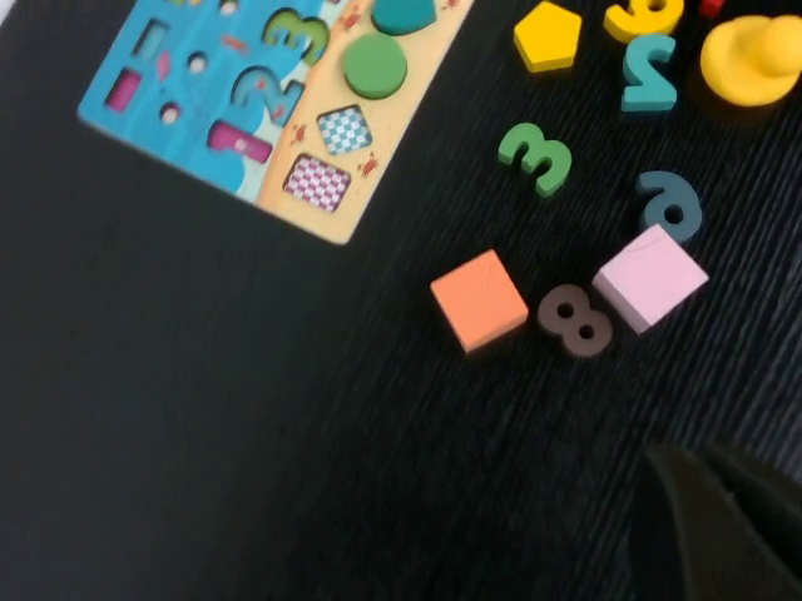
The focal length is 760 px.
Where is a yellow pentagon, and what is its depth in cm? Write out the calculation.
Position in the image: (546, 34)
Edges: (514, 36), (578, 36)
Span in the image = 578 - 514 = 64 px
Physical span ≈ 3.5 cm
Depth = focal length × physical span / span in the image = 760 × 3.5 / 64 = 41.6 cm
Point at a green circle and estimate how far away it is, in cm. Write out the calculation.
Position in the image: (374, 65)
Edges: (348, 84), (401, 48)
Span in the image = √((401 - 348)² + (84 - 48)²) = 64 px
Physical span ≈ 3.7 cm
Depth = focal length × physical span / span in the image = 760 × 3.7 / 64 = 43.9 cm
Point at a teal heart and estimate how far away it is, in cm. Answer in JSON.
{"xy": [414, 19], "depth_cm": 44.7}
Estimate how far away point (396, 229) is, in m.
0.43
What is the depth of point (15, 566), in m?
0.42
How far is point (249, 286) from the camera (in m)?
0.43
